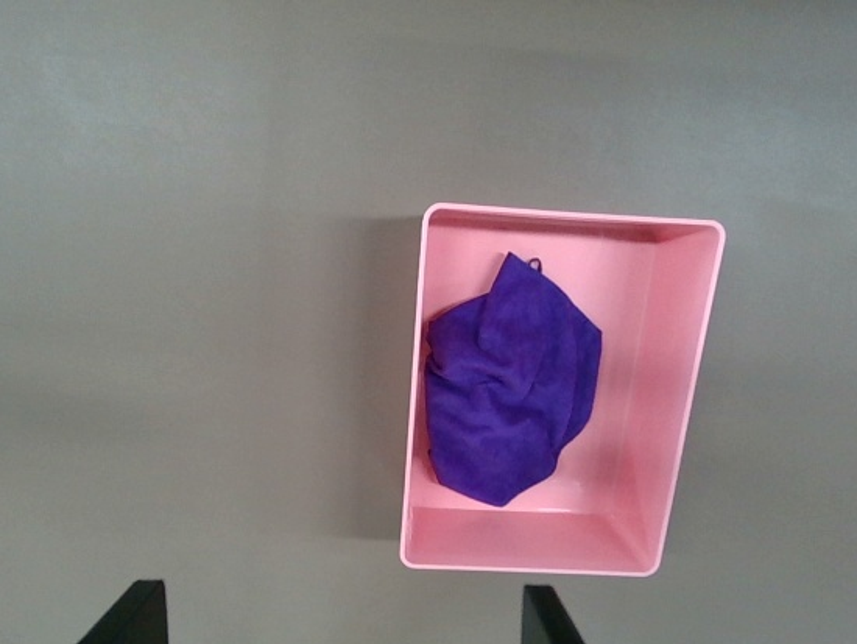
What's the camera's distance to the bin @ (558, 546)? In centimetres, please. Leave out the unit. 59.2
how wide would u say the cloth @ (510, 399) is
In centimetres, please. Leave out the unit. 20.4
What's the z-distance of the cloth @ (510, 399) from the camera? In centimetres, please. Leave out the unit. 59.3
